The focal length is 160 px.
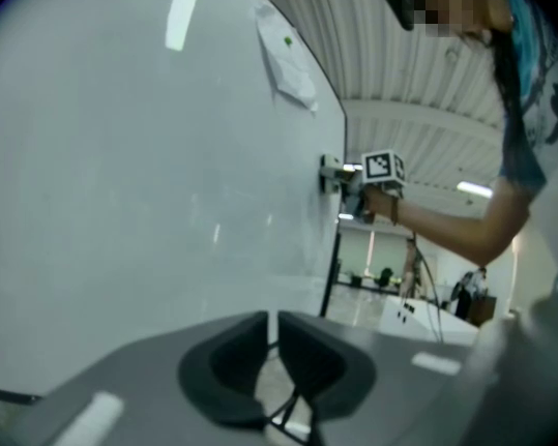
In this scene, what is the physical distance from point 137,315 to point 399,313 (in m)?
2.584

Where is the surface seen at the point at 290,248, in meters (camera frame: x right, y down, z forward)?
(0.024, 0.053, 0.316)

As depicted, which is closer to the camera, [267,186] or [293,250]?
[267,186]

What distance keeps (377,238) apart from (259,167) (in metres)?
5.053

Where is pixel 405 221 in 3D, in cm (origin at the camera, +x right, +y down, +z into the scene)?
(26.3, -0.6, 27.8)

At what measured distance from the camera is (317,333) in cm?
6.7

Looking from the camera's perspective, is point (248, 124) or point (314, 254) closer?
point (248, 124)

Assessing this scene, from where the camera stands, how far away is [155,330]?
0.392 feet

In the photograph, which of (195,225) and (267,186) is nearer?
(195,225)

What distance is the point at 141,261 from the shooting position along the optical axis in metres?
0.116

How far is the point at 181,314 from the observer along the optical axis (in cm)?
14.6

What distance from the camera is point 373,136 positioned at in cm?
214.2

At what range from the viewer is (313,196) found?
386mm

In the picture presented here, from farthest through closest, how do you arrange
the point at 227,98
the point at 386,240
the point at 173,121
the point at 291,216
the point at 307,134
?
the point at 386,240, the point at 307,134, the point at 291,216, the point at 227,98, the point at 173,121

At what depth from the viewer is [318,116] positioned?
405mm

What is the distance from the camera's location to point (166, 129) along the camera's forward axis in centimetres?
12.7

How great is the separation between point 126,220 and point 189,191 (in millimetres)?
70

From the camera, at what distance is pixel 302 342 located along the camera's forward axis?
0.235 feet

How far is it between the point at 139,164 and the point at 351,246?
5.151 metres

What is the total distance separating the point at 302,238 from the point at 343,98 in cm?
223.4

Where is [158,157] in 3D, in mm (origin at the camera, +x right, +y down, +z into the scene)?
(-118, -67, 126)

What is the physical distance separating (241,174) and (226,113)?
3.44 inches

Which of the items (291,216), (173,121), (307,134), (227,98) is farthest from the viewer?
(307,134)
